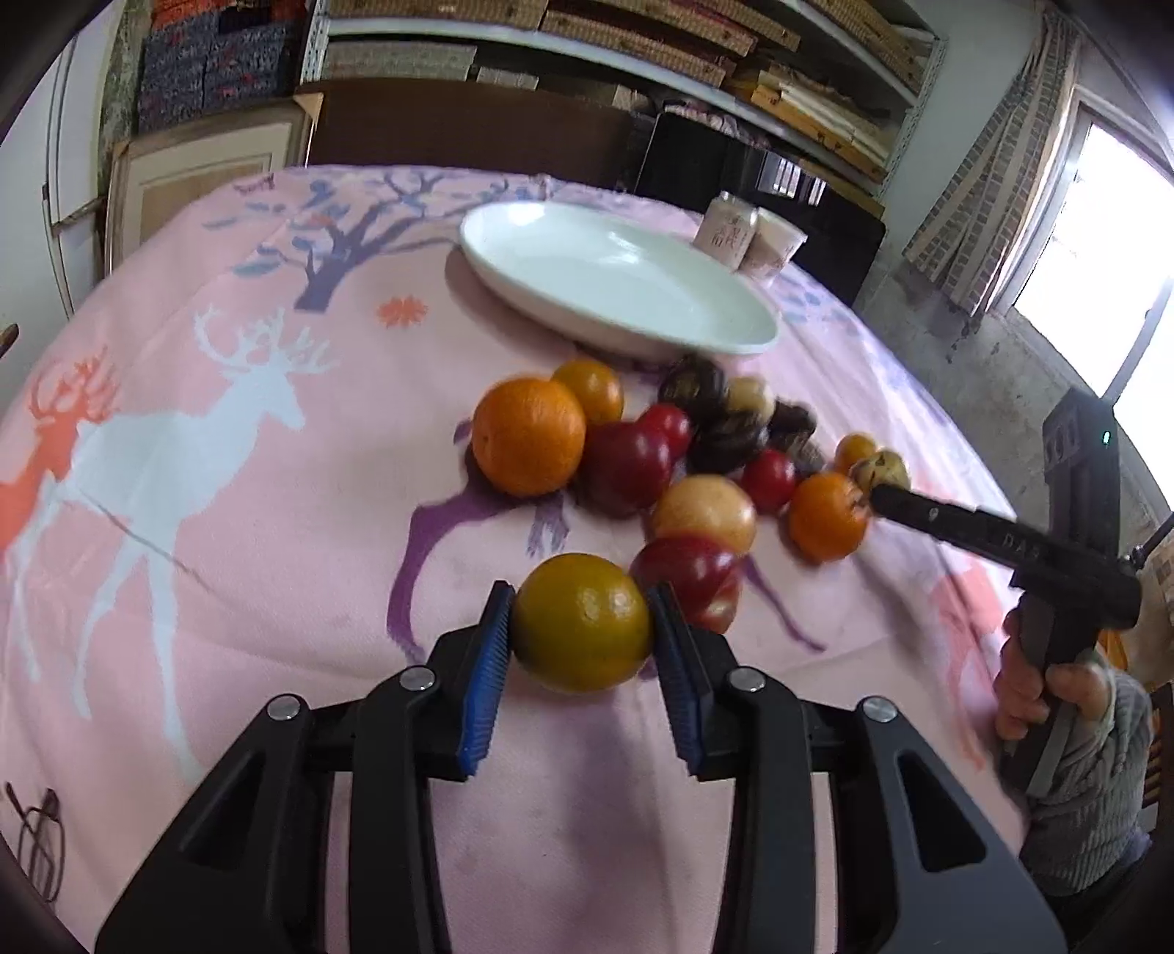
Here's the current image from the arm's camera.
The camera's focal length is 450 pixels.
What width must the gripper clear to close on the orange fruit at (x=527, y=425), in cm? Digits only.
4
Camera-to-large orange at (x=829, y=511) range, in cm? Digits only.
20
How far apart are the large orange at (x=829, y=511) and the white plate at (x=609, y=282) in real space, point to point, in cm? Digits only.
25
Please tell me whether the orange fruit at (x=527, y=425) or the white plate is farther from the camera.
white plate
